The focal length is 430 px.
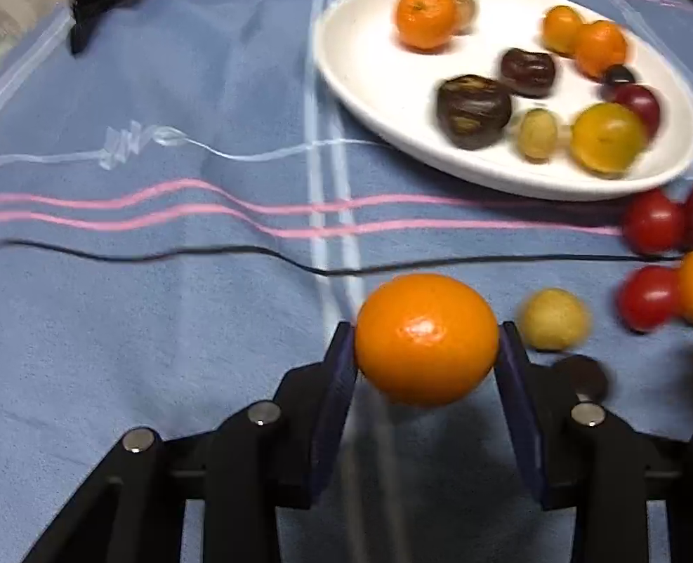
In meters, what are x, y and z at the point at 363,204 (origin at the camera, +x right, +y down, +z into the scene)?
(0.007, -0.035, 0.195)

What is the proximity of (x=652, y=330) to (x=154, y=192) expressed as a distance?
24.2 cm

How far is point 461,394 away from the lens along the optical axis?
10.5 centimetres

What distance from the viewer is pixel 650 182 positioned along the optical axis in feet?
0.515

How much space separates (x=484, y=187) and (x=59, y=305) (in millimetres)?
216

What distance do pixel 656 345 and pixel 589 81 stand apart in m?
0.203

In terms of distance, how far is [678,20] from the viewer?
30.7 centimetres

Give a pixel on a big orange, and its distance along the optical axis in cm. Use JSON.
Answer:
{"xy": [426, 339], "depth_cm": 10.1}

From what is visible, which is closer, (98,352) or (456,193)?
(98,352)

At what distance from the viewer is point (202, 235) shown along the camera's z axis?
0.592 ft

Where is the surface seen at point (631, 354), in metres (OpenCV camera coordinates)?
(0.118, 0.035, 0.153)

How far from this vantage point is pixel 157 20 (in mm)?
315

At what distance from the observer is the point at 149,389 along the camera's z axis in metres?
0.155

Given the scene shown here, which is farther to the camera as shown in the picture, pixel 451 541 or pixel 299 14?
pixel 299 14

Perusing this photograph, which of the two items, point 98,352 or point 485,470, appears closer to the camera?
point 485,470

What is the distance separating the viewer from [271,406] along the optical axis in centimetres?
8.6

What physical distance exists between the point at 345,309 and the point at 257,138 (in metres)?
0.113

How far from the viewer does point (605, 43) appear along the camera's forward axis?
223mm
